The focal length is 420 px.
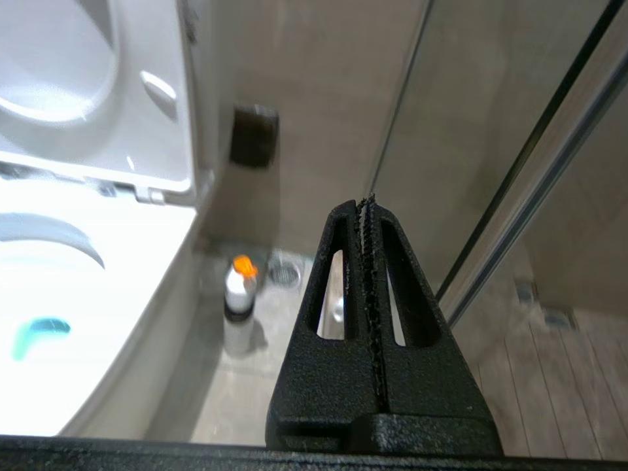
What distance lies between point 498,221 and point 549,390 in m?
0.914

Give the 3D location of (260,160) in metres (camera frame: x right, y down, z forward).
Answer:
(-0.120, -0.165, 0.938)

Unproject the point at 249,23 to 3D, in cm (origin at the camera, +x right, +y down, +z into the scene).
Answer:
(-11.7, -38.3, 76.5)

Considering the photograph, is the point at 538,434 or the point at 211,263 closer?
the point at 538,434

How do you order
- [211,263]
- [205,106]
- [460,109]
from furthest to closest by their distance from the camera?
1. [211,263]
2. [460,109]
3. [205,106]

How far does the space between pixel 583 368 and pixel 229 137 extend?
1035 mm

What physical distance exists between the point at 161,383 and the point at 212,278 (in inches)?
12.35

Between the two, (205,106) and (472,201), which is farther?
(472,201)

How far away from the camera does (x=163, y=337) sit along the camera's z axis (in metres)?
0.791

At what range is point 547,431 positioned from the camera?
0.916 m

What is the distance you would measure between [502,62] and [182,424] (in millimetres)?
896

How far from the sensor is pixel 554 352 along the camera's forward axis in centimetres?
107.9

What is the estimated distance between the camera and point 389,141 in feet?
2.851

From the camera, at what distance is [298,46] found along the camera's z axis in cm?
78.3

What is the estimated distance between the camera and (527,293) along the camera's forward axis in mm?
1144

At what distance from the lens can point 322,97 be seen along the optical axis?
843 mm

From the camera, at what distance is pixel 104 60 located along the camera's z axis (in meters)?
0.529

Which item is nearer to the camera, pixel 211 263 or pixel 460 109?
pixel 460 109

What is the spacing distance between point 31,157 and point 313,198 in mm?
583

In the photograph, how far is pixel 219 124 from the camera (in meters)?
0.671

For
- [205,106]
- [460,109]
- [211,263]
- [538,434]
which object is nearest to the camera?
[205,106]

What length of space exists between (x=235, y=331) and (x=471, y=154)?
0.608m

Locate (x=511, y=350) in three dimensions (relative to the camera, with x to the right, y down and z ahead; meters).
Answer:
(0.497, 0.290, 1.055)
